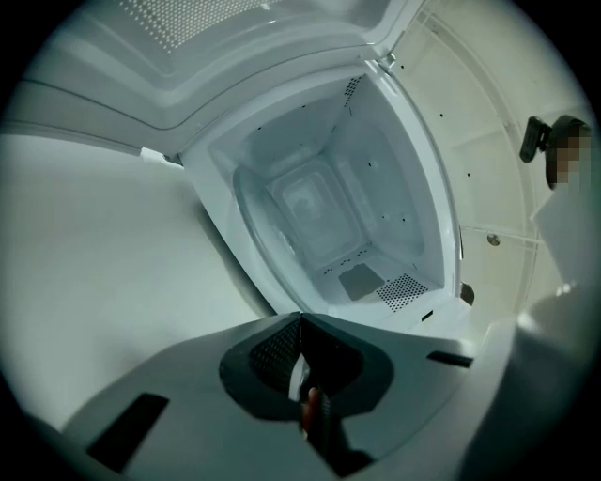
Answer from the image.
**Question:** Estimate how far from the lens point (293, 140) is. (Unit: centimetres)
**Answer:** Roughly 20.5cm.

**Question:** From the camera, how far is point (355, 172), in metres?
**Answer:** Approximately 0.274m.

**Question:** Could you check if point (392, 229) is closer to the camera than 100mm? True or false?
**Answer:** False.

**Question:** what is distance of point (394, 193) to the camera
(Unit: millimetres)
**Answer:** Around 191mm.

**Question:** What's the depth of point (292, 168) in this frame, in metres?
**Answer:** It's 0.325m away.

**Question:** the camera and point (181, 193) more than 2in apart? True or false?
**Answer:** True.

